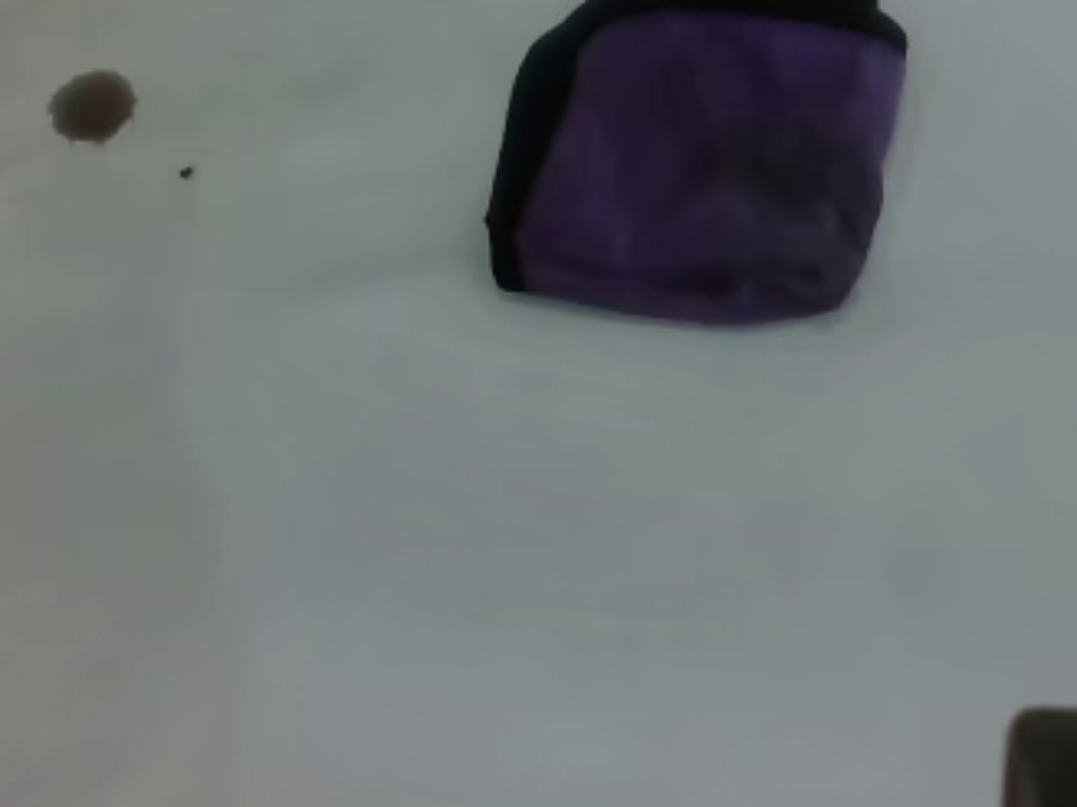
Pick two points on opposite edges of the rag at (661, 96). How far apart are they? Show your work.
True size ≈ 10.8 cm
Edge pixels: (520, 66), (889, 145)
Size in the image = √((889 − 520)² + (145 − 66)²) = 377 px
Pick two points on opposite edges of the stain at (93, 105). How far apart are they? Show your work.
True size ≈ 2.5 cm
Edge pixels: (64, 135), (122, 77)
Size in the image = √((122 − 64)² + (135 − 77)²) = 82 px
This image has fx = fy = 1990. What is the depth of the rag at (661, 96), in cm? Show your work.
Depth = focal length × true size / size in the image = 1990 × 10.8 / 377 = 57.0 cm
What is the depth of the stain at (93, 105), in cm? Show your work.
Depth = focal length × true size / size in the image = 1990 × 2.5 / 82 = 60.7 cm
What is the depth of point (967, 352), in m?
0.530
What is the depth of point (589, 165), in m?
0.551
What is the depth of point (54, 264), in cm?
56.5
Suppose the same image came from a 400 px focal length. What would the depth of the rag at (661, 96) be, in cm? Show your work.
Depth = focal length × true size / size in the image = 400 × 10.8 / 377 = 11.5 cm
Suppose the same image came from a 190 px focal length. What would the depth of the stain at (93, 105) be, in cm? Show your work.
Depth = focal length × true size / size in the image = 190 × 2.5 / 82 = 5.8 cm
